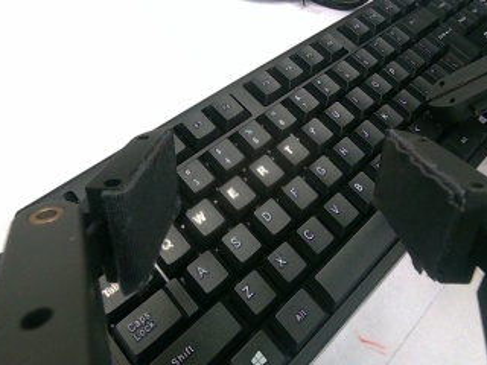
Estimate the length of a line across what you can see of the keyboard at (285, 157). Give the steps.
Actual span ≈ 12.7 cm
Edges: (212, 95), (401, 254)
Span in the image = √((401 − 212)² + (254 − 95)²) = 247 px
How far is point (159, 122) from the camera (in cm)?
19.1
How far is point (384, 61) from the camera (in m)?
0.211
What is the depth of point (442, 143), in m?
0.187
